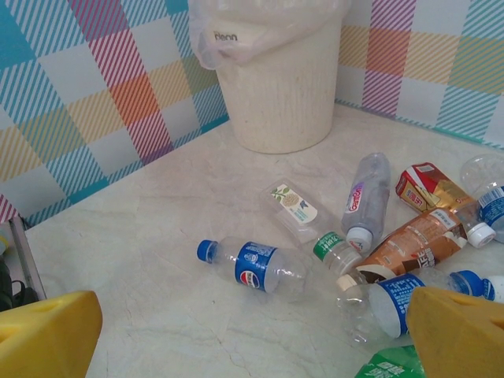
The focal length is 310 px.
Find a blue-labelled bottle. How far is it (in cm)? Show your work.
Pixel: (270, 269)
Edge pixels: (247, 285), (258, 243)
Apparent span = sqrt((258 - 247)^2 + (285 - 243)^2) = 43 px
Physical span: about 5.3 cm
Depth = focal length * physical span / apparent span = 310 * 5.3 / 43 = 38.2 cm
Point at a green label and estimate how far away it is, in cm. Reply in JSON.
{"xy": [327, 242], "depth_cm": 39.5}
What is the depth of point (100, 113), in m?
0.63
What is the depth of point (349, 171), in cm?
55.8
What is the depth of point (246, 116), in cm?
59.1
